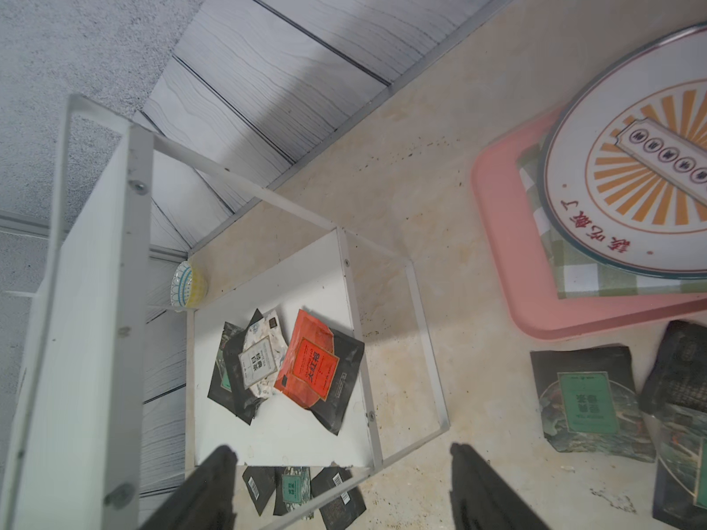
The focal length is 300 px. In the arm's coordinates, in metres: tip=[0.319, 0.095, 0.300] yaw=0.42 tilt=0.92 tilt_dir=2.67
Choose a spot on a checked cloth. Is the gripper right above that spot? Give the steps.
Checked cloth: pixel (593, 279)
Spot straight below the gripper: (520, 382)
Offset right in the picture ≈ 0.071 m
Offset up in the picture ≈ 0.090 m
Picture right, in the arm's axes = (cos(yaw), sin(yaw)) = (cos(0.42), sin(0.42)) = (0.913, 0.408)
Picture up, in the arm's axes = (-sin(yaw), cos(yaw)) = (-0.408, 0.913)
Move = offset right × picture right + offset up × picture up = 0.071 × (0.913, 0.408) + 0.090 × (-0.408, 0.913) = (0.028, 0.111) m
New position = tip + move = (0.319, 0.095) + (0.028, 0.111) = (0.347, 0.206) m
Distance to move = √(0.028² + 0.111²) = 0.114 m
Lined up (within 0.02 m)? 0.114 ≥ 0.02, so no
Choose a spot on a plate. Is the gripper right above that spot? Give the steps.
Plate: pixel (661, 160)
Spot straight below the gripper: (520, 382)
Offset right in the picture ≈ 0.127 m
Offset up in the picture ≈ 0.178 m
Picture right, in the arm's axes = (cos(yaw), sin(yaw)) = (cos(0.42), sin(0.42)) = (0.913, 0.408)
Picture up, in the arm's axes = (-sin(yaw), cos(yaw)) = (-0.408, 0.913)
Move = offset right × picture right + offset up × picture up = 0.127 × (0.913, 0.408) + 0.178 × (-0.408, 0.913) = (0.043, 0.214) m
New position = tip + move = (0.319, 0.095) + (0.043, 0.214) = (0.362, 0.309) m
Distance to move = √(0.043² + 0.214²) = 0.218 m
Lined up (within 0.02 m)? 0.218 ≥ 0.02, so no
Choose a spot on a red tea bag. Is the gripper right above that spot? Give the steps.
Red tea bag: pixel (309, 361)
Spot straight below the gripper: (520, 382)
Offset right in the picture ≈ -0.140 m
Offset up in the picture ≈ 0.019 m
Picture right, in the arm's axes = (cos(yaw), sin(yaw)) = (cos(0.42), sin(0.42)) = (0.913, 0.408)
Picture up, in the arm's axes = (-sin(yaw), cos(yaw)) = (-0.408, 0.913)
Move = offset right × picture right + offset up × picture up = -0.140 × (0.913, 0.408) + 0.019 × (-0.408, 0.913) = (-0.136, -0.040) m
New position = tip + move = (0.319, 0.095) + (-0.136, -0.040) = (0.183, 0.055) m
Distance to move = √((-0.136)² + (-0.040)²) = 0.142 m
Lined up (within 0.02 m)? 0.142 ≥ 0.02, so no
